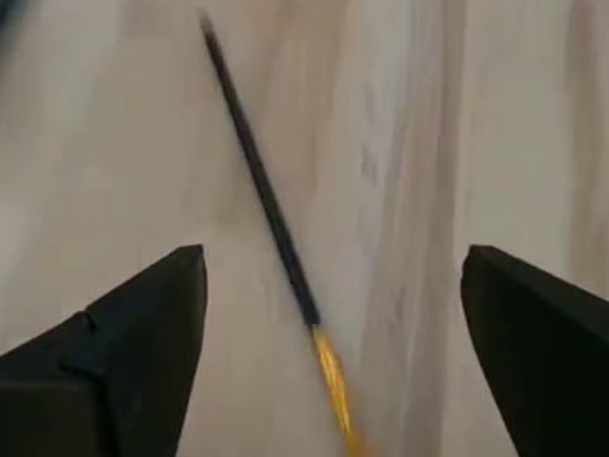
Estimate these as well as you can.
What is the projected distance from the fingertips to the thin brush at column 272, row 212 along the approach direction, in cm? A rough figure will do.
6
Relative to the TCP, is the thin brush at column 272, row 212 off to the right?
no
